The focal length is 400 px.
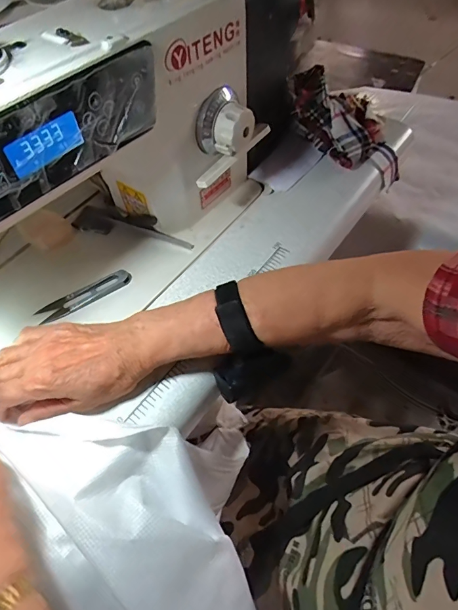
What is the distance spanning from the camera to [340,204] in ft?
1.58

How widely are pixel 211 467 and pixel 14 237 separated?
1.130 ft

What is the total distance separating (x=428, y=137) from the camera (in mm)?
723

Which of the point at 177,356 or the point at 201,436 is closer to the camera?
the point at 177,356

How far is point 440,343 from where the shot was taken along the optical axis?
27.5 centimetres

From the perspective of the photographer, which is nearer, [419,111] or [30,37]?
[30,37]

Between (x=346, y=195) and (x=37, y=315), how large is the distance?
0.37 meters

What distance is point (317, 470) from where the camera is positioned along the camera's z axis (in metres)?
0.45

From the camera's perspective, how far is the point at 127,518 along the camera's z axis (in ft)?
0.95

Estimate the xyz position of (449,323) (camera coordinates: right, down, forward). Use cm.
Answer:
(14.4, 1.2, 26.3)

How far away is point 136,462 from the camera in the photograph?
323mm

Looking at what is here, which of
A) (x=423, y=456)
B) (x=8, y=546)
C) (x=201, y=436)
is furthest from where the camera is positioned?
(x=201, y=436)

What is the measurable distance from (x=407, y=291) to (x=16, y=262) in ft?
1.31

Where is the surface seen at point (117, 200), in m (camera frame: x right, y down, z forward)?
(-0.129, -0.120, 0.462)

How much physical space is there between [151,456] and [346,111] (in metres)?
0.43

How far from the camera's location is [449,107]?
0.73 meters

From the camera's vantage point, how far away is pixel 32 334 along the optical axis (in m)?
0.36

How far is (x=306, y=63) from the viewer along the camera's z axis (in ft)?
4.50

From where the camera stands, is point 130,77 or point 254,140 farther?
point 254,140

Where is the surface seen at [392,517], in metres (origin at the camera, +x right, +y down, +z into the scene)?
(0.142, 0.185, 0.349)

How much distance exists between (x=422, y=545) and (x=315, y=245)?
295 millimetres

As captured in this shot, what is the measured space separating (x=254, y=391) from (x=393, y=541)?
700 millimetres

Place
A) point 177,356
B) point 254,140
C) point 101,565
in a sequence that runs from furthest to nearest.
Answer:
1. point 254,140
2. point 177,356
3. point 101,565
